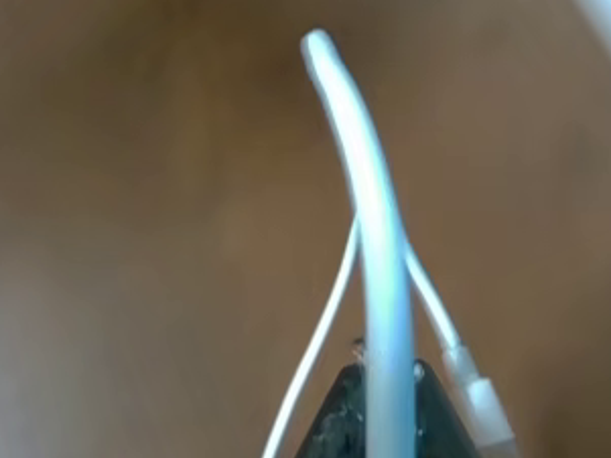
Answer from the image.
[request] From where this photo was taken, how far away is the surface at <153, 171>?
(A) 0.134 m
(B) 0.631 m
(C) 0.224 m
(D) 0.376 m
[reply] D
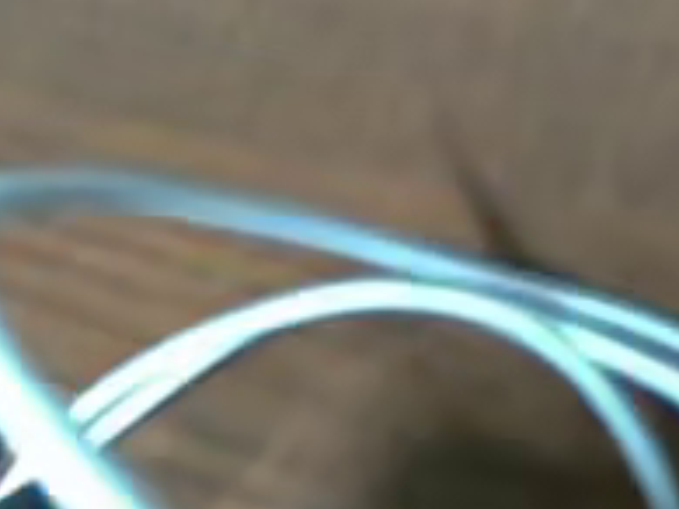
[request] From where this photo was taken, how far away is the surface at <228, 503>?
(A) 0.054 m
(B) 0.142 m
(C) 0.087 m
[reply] B
